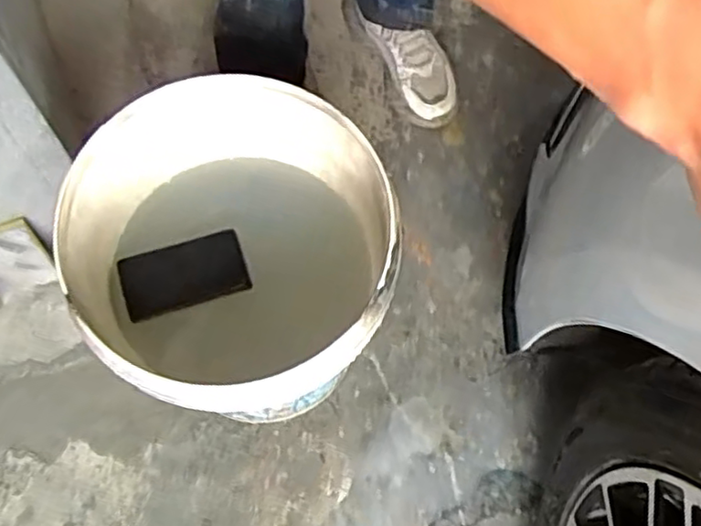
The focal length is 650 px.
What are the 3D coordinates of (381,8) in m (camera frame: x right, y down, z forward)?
(0.042, -0.348, 0.927)

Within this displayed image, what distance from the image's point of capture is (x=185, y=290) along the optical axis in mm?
660

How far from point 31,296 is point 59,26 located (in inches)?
15.28

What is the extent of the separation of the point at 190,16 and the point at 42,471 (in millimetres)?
714

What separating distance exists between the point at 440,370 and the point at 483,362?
0.06m

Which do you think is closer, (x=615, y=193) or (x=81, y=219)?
(x=615, y=193)

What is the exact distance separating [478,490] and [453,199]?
0.41 metres

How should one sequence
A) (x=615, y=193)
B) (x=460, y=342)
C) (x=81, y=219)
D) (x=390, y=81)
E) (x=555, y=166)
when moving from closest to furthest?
(x=615, y=193) < (x=81, y=219) < (x=555, y=166) < (x=460, y=342) < (x=390, y=81)

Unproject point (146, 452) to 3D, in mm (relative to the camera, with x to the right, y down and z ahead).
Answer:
(-262, 243, 819)

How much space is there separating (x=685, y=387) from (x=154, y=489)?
62.5 cm

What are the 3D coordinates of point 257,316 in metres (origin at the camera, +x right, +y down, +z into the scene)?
(-0.149, 0.087, 1.034)

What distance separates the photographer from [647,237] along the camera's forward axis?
0.54m

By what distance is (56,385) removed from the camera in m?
0.85

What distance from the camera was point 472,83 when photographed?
103.2 cm

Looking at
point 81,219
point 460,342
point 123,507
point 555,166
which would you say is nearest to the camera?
point 81,219

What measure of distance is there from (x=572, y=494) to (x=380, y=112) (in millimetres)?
618

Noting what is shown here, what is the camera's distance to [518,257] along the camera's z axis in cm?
71.4

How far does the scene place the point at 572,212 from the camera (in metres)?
0.58

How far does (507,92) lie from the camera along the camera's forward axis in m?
1.03

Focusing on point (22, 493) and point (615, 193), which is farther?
point (22, 493)

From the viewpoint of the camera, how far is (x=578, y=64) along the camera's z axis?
0.27 m

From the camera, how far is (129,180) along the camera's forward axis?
0.66 meters

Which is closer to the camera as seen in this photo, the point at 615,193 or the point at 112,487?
the point at 615,193
